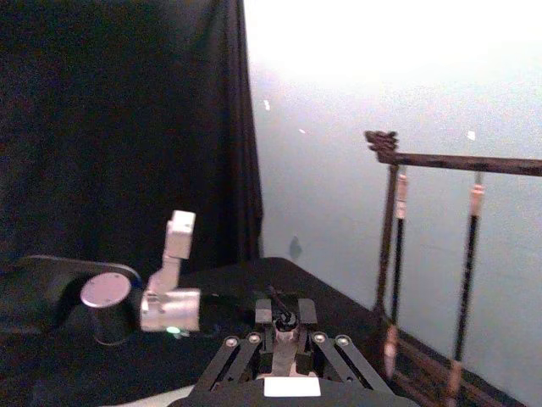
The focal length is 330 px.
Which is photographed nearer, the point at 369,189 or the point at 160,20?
the point at 369,189

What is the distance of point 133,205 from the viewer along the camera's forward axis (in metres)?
0.958

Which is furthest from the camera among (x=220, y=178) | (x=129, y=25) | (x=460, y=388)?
(x=220, y=178)

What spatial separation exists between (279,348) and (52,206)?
3.004 feet

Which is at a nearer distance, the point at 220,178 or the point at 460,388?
the point at 460,388

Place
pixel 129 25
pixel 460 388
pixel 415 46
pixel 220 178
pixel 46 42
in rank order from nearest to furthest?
pixel 460 388 → pixel 415 46 → pixel 46 42 → pixel 129 25 → pixel 220 178

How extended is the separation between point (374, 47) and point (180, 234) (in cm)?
49.4

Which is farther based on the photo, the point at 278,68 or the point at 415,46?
the point at 278,68

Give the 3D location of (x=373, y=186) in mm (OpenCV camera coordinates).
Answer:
(205, -35, 653)

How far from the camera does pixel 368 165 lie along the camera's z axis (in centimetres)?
65.8

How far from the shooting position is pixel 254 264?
979mm

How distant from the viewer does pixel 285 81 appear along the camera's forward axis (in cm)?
88.0

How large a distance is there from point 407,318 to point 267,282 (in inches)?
13.93

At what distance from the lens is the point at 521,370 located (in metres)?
0.455

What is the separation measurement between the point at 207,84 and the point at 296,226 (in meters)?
0.507

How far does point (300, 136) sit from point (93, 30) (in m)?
0.597

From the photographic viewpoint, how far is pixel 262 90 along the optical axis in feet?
3.259

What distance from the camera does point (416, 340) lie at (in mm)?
599

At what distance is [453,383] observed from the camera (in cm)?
34.4

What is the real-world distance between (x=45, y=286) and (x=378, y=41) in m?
0.653

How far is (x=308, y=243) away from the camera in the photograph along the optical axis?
884 mm

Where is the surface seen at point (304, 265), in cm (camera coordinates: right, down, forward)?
(9.7, 17.1, 92.0)

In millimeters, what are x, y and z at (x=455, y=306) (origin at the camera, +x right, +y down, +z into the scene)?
(298, 164, 529)
